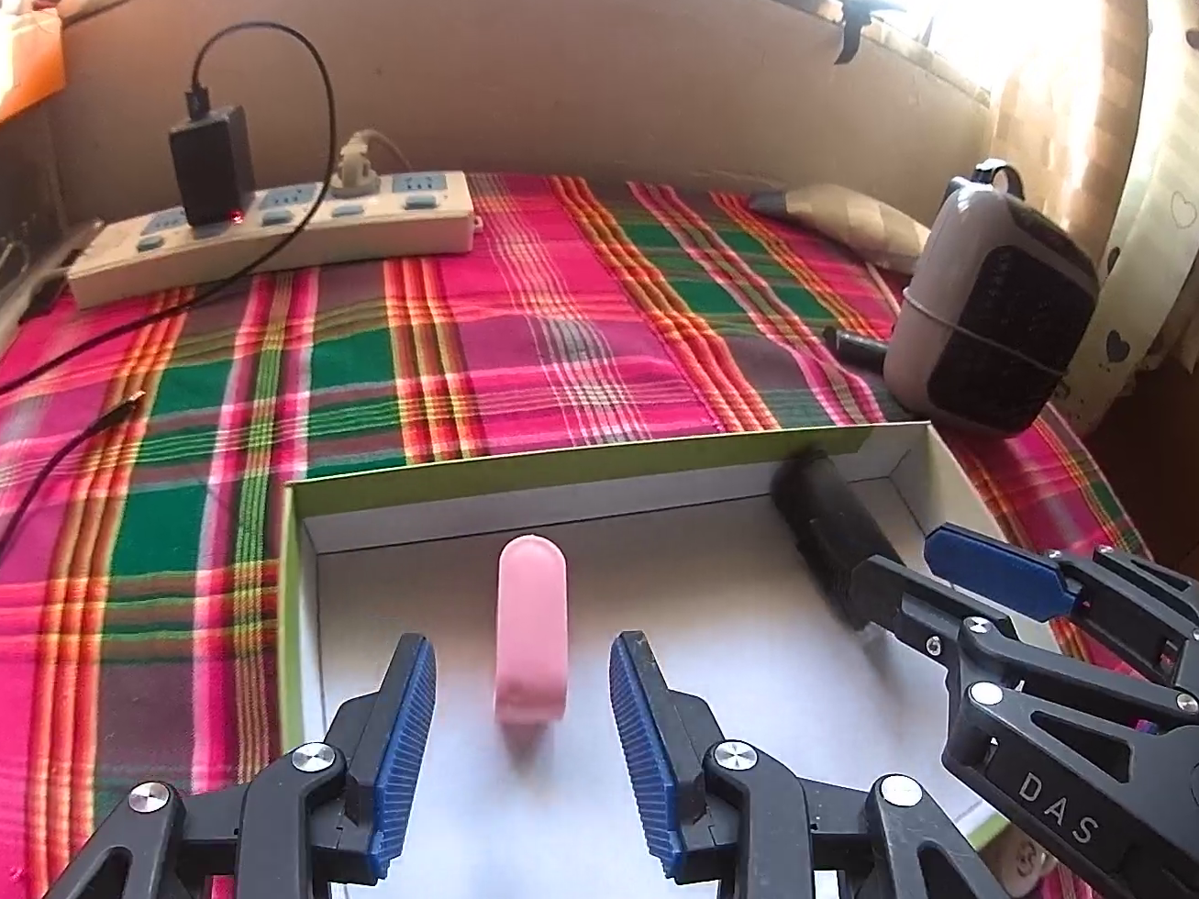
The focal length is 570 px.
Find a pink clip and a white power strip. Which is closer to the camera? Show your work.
Pink clip: at (532, 625), depth ≈ 13.9 cm
White power strip: at (278, 227), depth ≈ 26.5 cm
Compare the depths: 13.9 < 26.5
Answer: pink clip
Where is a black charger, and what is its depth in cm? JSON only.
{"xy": [211, 161], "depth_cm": 23.7}
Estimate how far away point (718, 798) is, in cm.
7.2
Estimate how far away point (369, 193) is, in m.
0.29
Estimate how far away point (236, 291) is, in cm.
26.9
